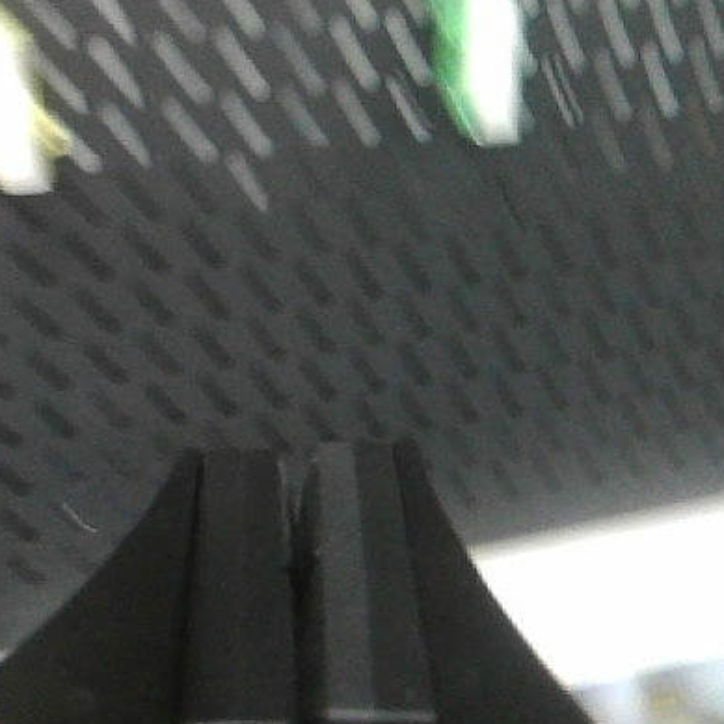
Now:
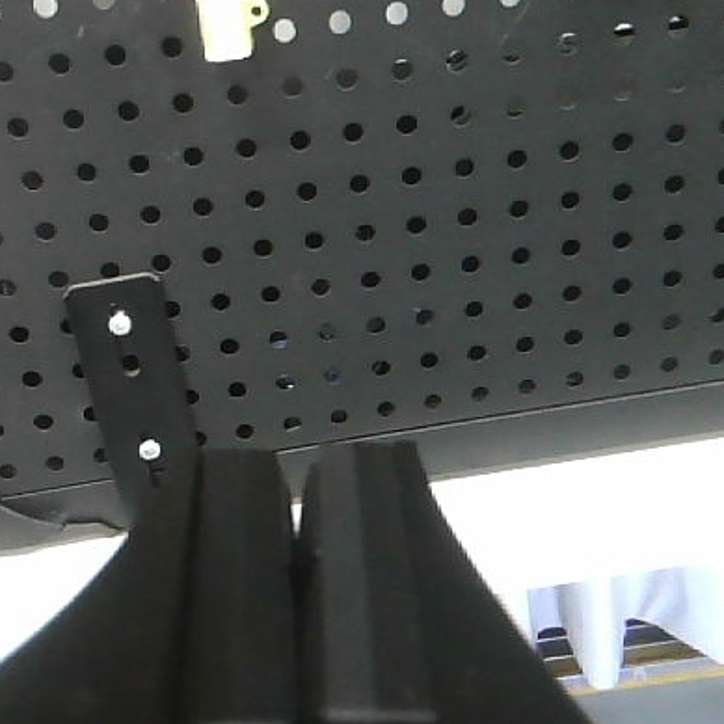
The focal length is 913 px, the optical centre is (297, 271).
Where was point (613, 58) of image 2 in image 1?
[417, 202]
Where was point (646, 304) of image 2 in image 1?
[451, 440]
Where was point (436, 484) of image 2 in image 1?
hidden
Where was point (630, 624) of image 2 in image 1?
hidden
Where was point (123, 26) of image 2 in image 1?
out of view
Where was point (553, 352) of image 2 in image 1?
hidden
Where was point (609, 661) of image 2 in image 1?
out of view
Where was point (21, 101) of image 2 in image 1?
out of view
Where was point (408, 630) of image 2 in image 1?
on the gripper
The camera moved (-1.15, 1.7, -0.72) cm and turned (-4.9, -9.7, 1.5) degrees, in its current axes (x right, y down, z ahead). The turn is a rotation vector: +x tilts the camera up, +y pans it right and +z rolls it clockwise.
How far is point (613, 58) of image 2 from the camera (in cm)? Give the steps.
In image 1: (417, 202)
Lens distortion: small
With the camera's turn undone = (417, 202) rotated by (4.9, 9.7, -1.5) degrees = (579, 113)
Parallax in y = 113 − 58 = 55 px
Pixels from centre = 113 − 271 = -158 px
Depth = (focal length × move down − pixels from centre × move ahead) ÷ parallax = (913 × 1.7 − (-158) × (-0.72)) ÷ 55 = (1552.1 − 113.76) ÷ 55 = 1438.34 ÷ 55 = 26.2 cm
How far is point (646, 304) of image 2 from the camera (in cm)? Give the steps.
In image 1: (451, 440)
Lens distortion: small
With the camera's turn undone = (451, 440) rotated by (4.9, 9.7, -1.5) degrees = (617, 360)
Parallax in y = 360 − 304 = 56 px
Pixels from centre = 360 − 271 = 89 px
Depth = (focal length × move down − pixels from centre × move ahead) ÷ parallax = (913 × 1.7 − 89 × (-0.72)) ÷ 56 = (1552.1 − (-64.08)) ÷ 56 = 1616.18 ÷ 56 = 28.9 cm
